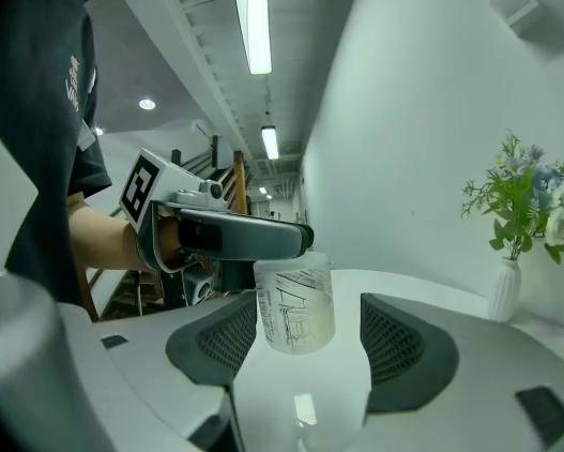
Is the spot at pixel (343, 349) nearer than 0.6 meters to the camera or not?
yes

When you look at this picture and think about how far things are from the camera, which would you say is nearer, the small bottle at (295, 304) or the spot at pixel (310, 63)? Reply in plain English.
Looking at the small bottle at (295, 304) and the spot at pixel (310, 63), the camera sits closer to the small bottle at (295, 304).

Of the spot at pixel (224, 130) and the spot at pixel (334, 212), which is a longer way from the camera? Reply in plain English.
Out of the spot at pixel (224, 130) and the spot at pixel (334, 212), the one further from the camera is the spot at pixel (224, 130).

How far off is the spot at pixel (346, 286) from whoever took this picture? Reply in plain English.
The depth of the spot at pixel (346, 286) is 0.54 meters.

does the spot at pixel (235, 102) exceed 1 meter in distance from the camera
yes

